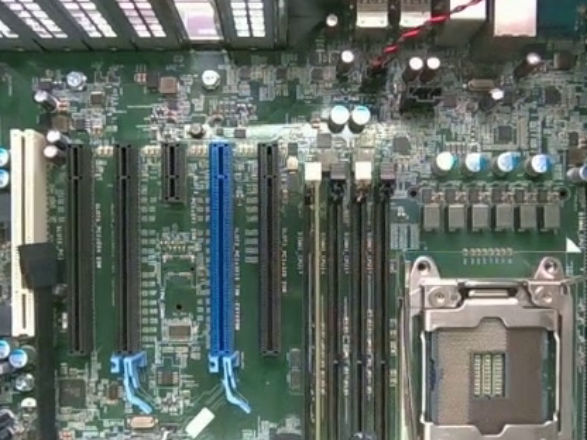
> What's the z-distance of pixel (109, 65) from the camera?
24.9 centimetres
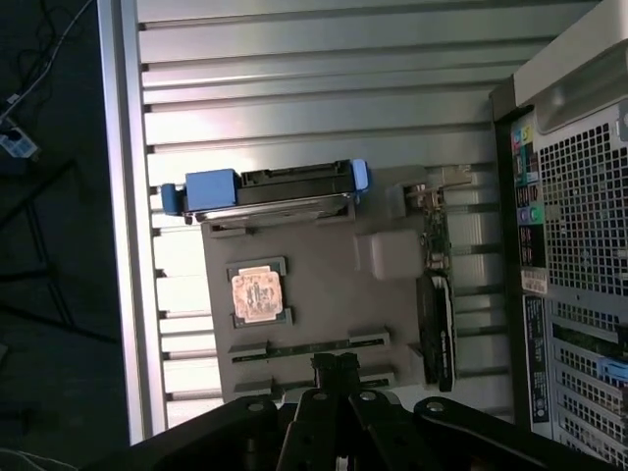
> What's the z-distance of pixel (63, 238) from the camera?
119.8 centimetres
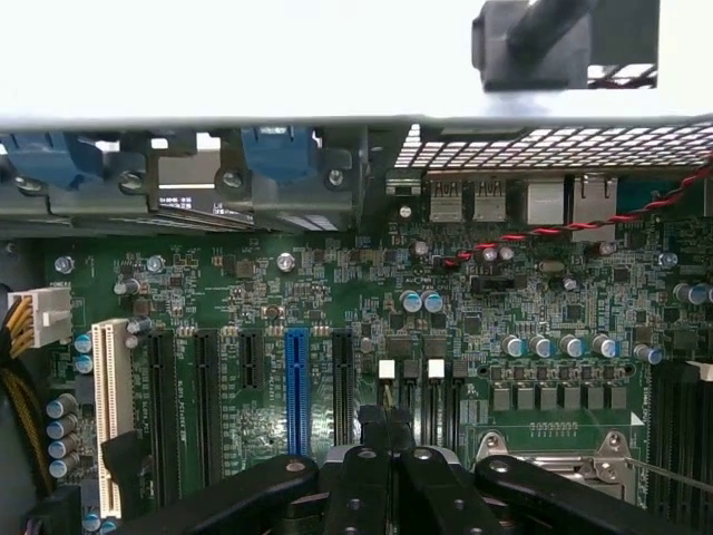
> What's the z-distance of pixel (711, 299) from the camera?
19.0 centimetres
